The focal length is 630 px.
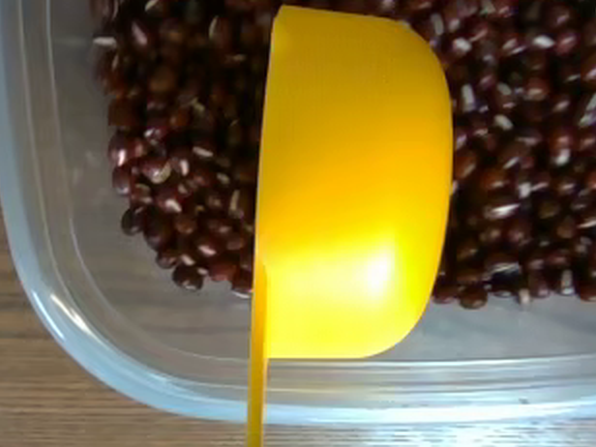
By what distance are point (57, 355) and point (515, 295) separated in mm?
139

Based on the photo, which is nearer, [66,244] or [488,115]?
[488,115]

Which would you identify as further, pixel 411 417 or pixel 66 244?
pixel 411 417

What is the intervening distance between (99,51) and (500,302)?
13.9cm

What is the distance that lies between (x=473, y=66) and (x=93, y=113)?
10.3 cm

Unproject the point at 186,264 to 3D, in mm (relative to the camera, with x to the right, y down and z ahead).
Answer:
(-27, 10, 149)

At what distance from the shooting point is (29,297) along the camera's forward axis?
0.19 m

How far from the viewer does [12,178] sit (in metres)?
0.18

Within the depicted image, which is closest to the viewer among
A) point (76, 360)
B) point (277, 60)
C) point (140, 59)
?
point (277, 60)

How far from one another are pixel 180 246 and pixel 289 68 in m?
0.06

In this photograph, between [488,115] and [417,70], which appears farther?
[488,115]

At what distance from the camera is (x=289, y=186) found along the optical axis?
100mm

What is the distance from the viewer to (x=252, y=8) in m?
0.13

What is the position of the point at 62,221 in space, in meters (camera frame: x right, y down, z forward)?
(-0.071, 0.000, 0.185)

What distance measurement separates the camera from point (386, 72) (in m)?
0.11

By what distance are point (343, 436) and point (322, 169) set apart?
5.39 inches

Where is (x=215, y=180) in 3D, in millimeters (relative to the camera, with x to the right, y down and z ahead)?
(-19, -9, 140)

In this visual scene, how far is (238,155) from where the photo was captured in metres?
0.14

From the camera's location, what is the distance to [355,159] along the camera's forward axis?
0.333 ft

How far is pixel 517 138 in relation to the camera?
0.15m

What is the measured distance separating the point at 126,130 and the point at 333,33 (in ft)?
0.17

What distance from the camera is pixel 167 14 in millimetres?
131

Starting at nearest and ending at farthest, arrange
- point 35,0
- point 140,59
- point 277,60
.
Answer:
point 277,60 → point 140,59 → point 35,0
